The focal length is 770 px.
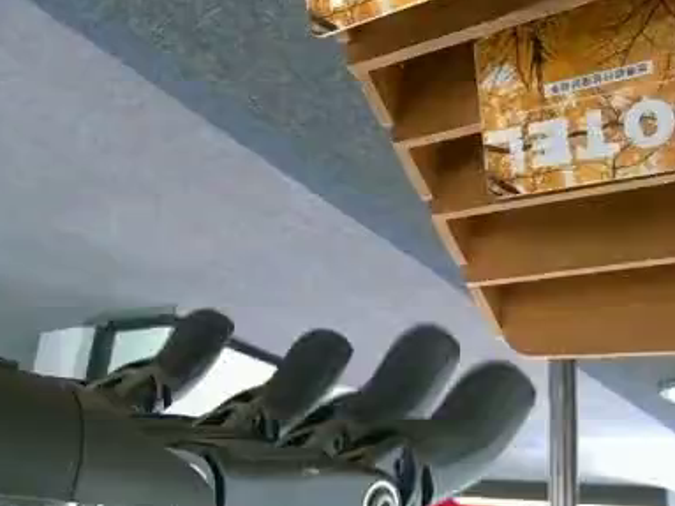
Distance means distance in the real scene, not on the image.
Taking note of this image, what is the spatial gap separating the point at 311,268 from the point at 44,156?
3.121 feet

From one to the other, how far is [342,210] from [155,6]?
2.897ft

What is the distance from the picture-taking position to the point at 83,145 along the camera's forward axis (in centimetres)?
196.0

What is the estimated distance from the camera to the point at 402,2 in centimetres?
14.8

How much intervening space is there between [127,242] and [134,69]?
3.442 ft

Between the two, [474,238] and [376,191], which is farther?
[376,191]

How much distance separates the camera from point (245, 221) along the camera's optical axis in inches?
90.80

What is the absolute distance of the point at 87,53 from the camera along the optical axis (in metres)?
1.593

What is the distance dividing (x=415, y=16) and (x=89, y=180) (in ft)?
6.995

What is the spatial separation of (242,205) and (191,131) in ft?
1.317

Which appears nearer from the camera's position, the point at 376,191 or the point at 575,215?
the point at 575,215

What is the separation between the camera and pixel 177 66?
5.257ft

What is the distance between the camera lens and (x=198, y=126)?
1818 mm

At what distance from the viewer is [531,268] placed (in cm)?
20.6

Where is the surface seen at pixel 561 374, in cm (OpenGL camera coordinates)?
(56.3, -30.7, -194.9)

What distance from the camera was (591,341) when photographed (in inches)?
8.53

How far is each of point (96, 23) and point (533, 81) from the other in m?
1.488

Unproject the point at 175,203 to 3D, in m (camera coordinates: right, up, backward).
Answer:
(-0.480, 0.146, -2.236)

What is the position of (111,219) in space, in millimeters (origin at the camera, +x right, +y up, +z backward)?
(-718, 107, -2397)

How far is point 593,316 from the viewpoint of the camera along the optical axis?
218mm
